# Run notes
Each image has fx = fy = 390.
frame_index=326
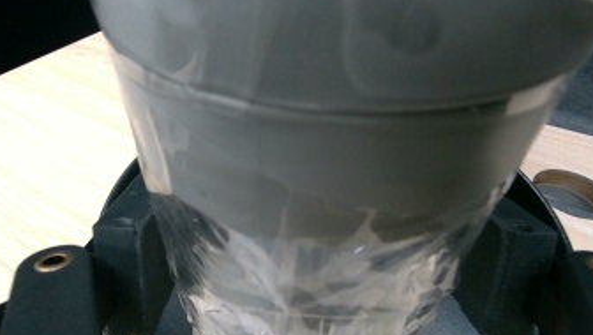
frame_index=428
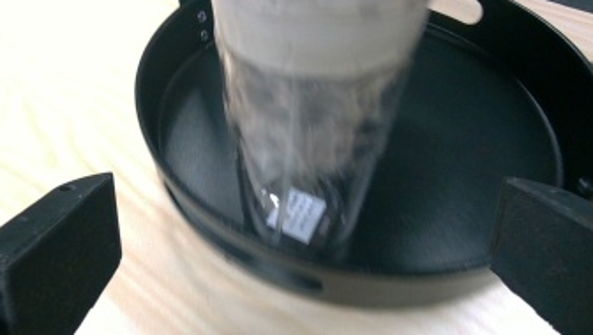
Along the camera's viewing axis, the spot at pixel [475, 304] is 17.9 centimetres out.
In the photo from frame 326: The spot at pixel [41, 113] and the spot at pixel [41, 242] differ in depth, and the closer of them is the spot at pixel [41, 242].
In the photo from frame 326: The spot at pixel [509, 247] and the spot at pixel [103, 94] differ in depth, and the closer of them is the spot at pixel [509, 247].
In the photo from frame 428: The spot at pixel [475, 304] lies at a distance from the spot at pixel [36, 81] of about 30.2 centimetres.
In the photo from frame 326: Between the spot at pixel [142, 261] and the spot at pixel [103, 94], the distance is 36.2 centimetres.
